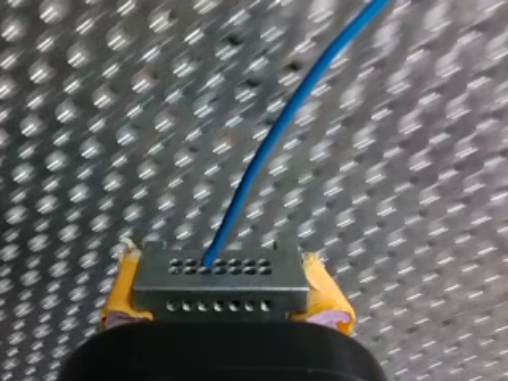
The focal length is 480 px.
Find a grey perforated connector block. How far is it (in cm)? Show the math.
Position in the image: (250, 289)
Edge pixels: (134, 281), (305, 281)
Size in the image = 305 - 134 = 171 px
Physical size ≈ 4.0 cm
Depth = focal length × physical size / size in the image = 480 × 4.0 / 171 = 11.2 cm
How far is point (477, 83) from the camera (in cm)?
19.8
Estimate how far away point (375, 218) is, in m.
0.236
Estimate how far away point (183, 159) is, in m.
0.227
